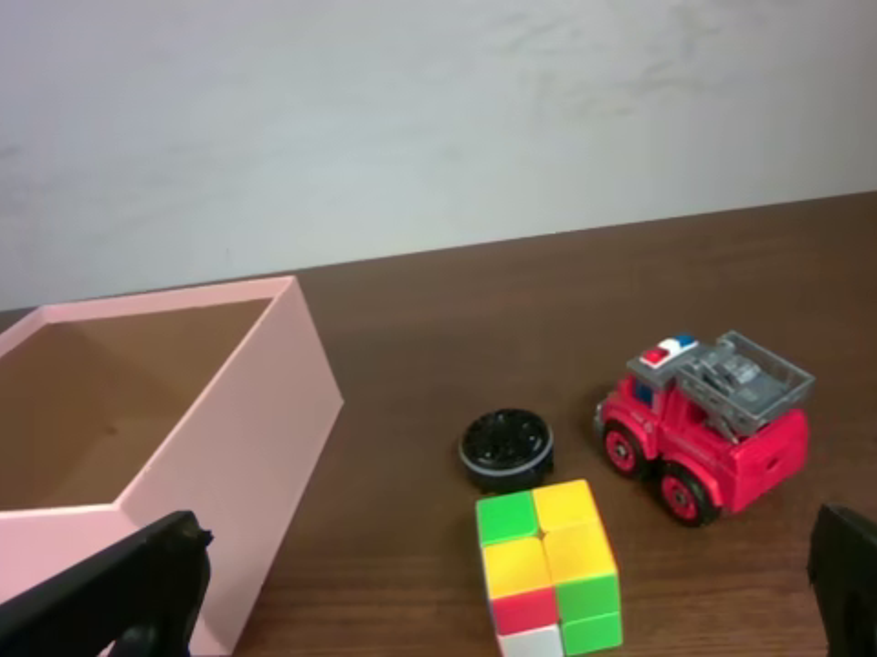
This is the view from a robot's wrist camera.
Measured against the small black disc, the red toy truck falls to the right in the image.
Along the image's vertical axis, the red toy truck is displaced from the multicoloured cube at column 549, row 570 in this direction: up.
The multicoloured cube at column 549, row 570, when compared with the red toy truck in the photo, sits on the left.
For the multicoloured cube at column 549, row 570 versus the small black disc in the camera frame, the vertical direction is down.
